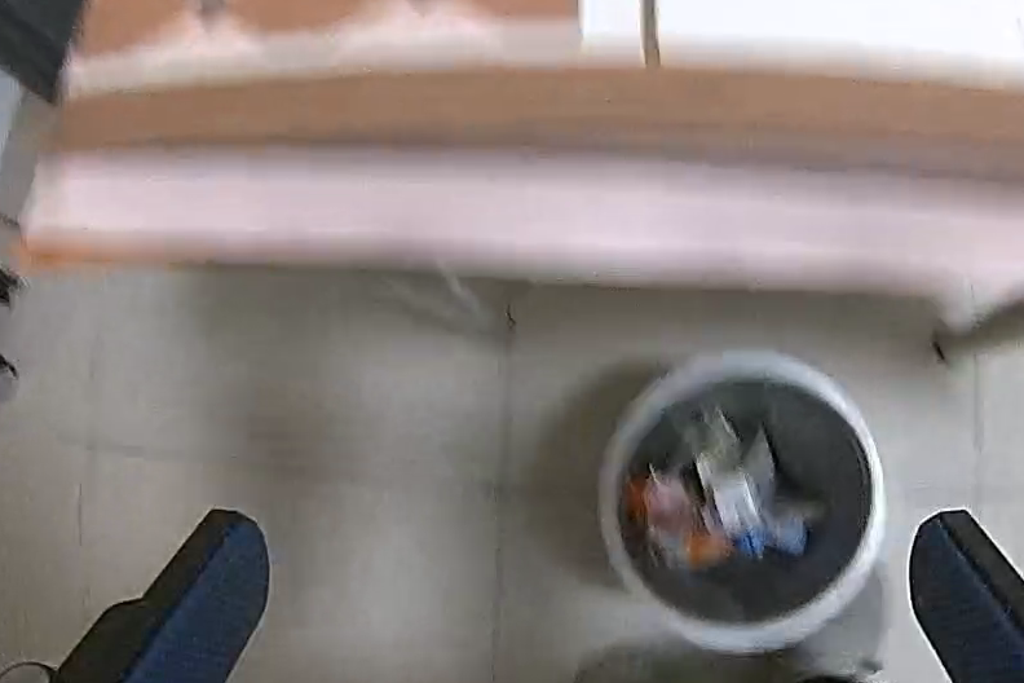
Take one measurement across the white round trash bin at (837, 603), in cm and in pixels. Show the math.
True span ≈ 24.8 cm
Edges: (651, 605), (842, 390)
Span in pixels = √((842 - 651)² + (605 - 390)²) = 288 px
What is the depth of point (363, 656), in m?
0.837
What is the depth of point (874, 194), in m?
0.218
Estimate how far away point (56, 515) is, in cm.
91.0
